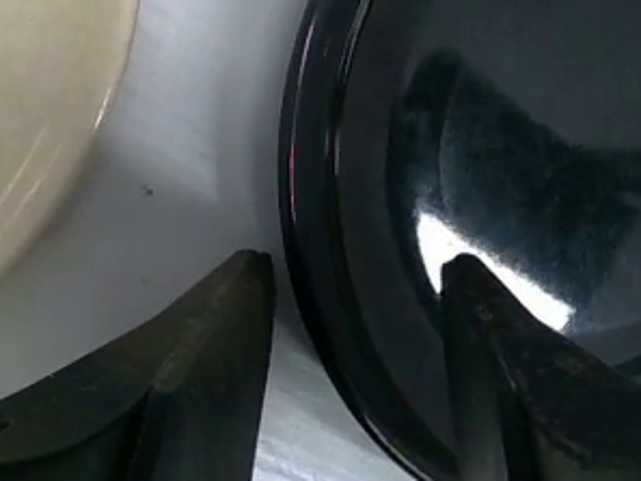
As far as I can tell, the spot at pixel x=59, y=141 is 12.5 centimeters from the camera.
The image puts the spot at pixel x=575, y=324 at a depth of 17.5 centimeters.
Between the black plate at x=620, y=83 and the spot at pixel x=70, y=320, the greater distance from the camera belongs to the black plate at x=620, y=83.
